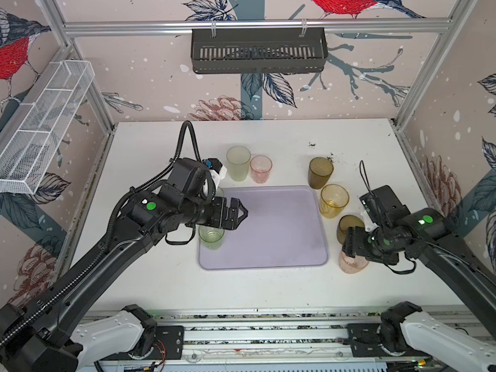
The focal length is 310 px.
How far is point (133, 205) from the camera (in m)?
0.509
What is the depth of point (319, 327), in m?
0.777
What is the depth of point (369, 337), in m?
0.744
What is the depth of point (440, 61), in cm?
101.7
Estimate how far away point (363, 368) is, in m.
0.714
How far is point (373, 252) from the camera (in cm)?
65.9
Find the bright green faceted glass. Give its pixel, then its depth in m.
(212, 237), 0.914 m
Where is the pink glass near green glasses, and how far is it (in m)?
(260, 166), 1.056 m
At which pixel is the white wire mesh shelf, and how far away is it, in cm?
(16, 170), 70.3 cm
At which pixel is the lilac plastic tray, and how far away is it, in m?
(278, 226), 0.943 m
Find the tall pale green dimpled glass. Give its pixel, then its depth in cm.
(238, 157), 98.6 cm
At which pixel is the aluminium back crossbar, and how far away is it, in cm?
(73, 27), 96.4 cm
